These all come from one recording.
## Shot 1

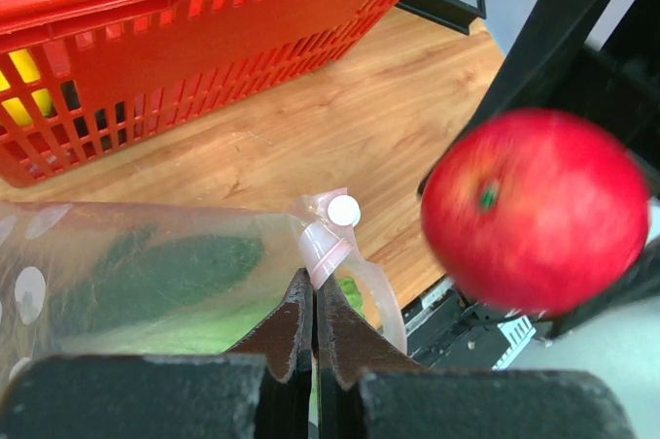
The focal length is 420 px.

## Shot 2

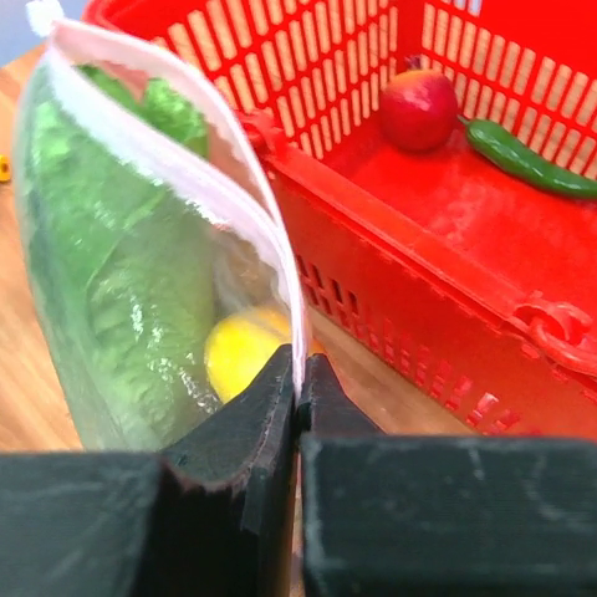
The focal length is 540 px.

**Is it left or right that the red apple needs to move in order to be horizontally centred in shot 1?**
left

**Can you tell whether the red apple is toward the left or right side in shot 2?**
right

